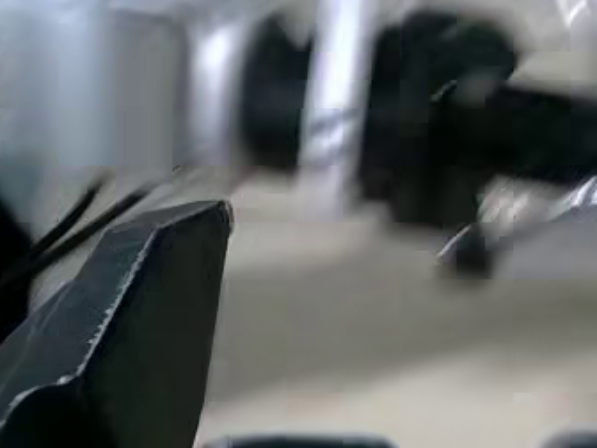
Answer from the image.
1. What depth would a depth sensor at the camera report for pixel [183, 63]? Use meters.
0.181 m
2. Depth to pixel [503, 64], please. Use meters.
0.179 m
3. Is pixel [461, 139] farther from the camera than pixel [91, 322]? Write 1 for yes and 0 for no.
1
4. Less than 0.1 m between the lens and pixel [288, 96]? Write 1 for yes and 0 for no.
0
